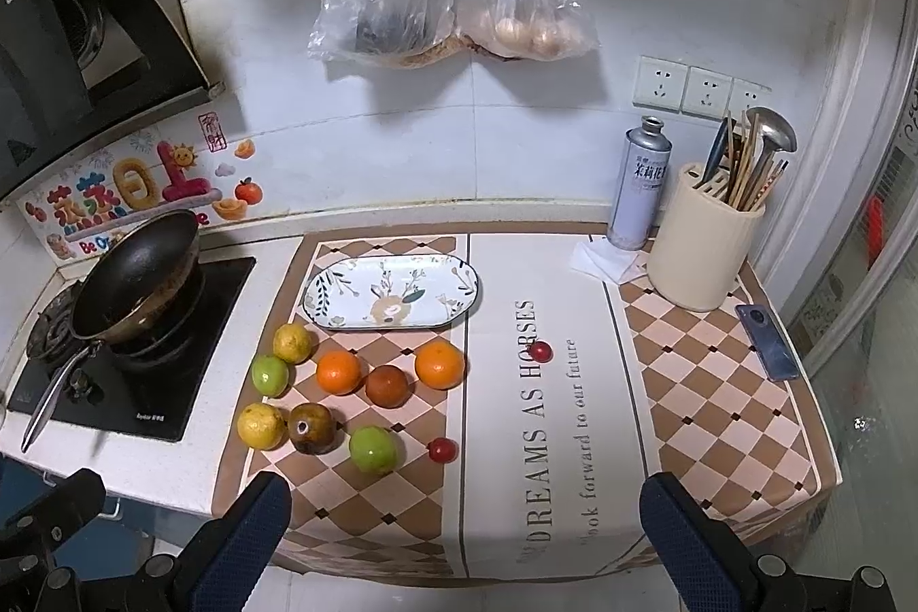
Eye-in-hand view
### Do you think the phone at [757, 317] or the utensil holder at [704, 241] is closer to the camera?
the utensil holder

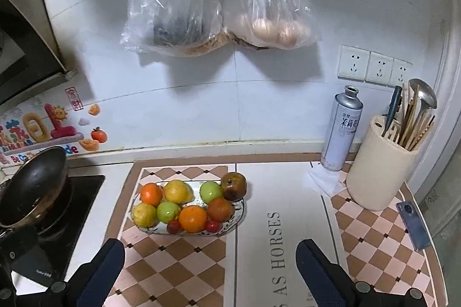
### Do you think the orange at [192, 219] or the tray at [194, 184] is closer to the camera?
the orange

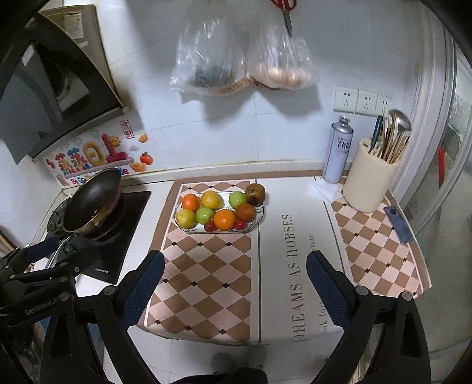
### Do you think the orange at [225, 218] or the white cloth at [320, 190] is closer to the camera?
the orange

